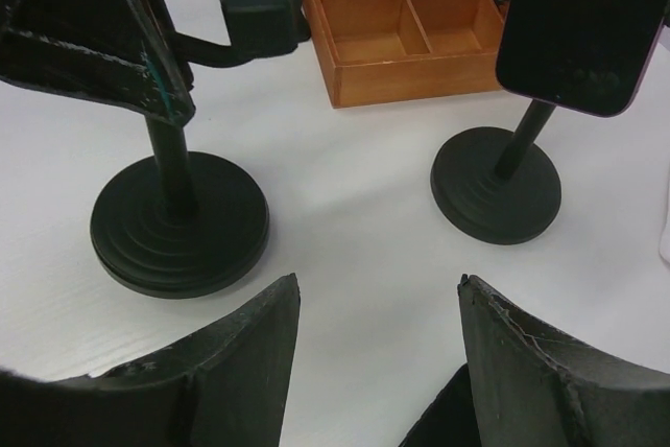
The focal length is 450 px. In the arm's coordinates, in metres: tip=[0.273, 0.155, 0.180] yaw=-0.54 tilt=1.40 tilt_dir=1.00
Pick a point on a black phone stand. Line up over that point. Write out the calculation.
Black phone stand: pixel (495, 182)
Where the gripper would land: (342, 383)
Gap right in the picture ≈ 0.117 m
Gap up in the picture ≈ 0.157 m
Picture right, in the arm's axes = (cos(yaw), sin(yaw)) = (cos(-0.54), sin(-0.54)) = (0.858, -0.514)
Picture up, in the arm's axes = (-sin(yaw), cos(yaw)) = (0.514, 0.858)
Move = gap right × picture right + gap up × picture up = 0.117 × (0.858, -0.514) + 0.157 × (0.514, 0.858) = (0.181, 0.075) m
New position = tip + move = (0.273, 0.155) + (0.181, 0.075) = (0.454, 0.230) m
Length of the move = √(0.181² + 0.075²) = 0.196 m
Lined up already (within 0.02 m)? 0.196 ≥ 0.02, so no
